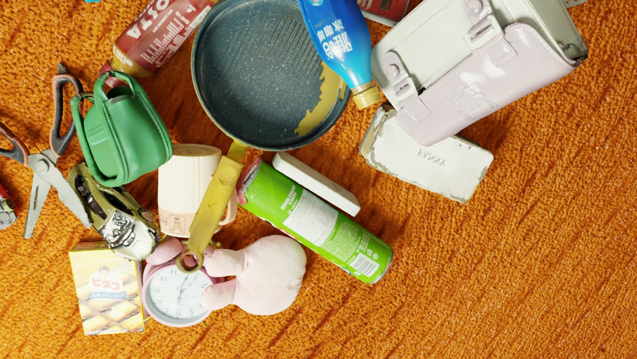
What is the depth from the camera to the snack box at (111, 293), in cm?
66.2
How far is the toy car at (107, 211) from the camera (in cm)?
59.7
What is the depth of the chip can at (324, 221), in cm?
64.1
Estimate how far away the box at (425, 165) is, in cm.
63.4
